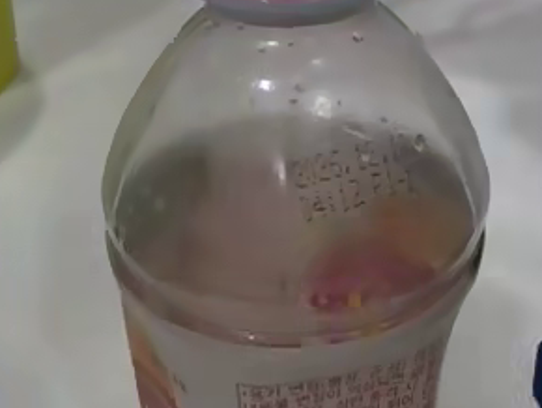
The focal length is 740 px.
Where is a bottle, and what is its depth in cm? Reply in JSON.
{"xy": [290, 270], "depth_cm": 10.5}
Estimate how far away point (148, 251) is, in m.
0.11
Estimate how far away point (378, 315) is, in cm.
10.9
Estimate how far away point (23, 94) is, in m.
0.47
